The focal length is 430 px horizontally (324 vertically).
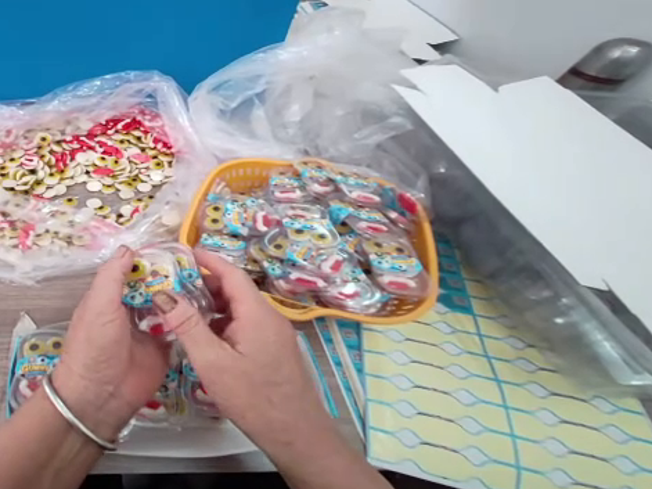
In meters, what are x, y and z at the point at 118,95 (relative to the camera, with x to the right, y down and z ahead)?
(-0.242, -0.248, 0.491)

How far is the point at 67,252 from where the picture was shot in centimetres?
45.3

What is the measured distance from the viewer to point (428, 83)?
0.67 m

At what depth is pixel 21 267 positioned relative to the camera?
429 millimetres

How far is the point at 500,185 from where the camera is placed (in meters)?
0.58

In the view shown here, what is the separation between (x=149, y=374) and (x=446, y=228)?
0.47 meters

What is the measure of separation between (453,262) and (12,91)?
0.62 m

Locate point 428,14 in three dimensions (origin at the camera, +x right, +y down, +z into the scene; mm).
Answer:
(254, -713, 1105)

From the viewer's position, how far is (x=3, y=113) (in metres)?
0.44

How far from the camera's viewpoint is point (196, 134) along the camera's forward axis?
20.03 inches

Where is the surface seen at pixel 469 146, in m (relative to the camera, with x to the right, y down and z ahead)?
(0.158, -0.156, 0.610)

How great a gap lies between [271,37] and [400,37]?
498 millimetres

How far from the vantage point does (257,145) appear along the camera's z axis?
0.56 m

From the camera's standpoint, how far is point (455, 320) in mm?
606

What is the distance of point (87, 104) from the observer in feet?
1.60
